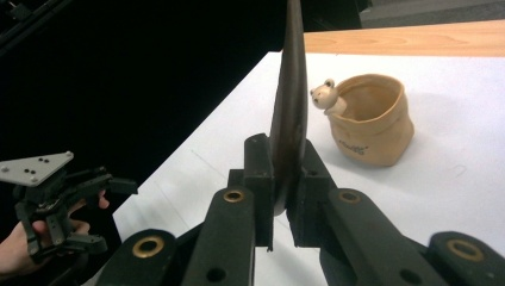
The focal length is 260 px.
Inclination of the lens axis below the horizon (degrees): 37°
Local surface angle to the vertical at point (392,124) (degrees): 1°
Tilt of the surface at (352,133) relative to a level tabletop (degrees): 88°
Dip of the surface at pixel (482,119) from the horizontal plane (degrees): 0°
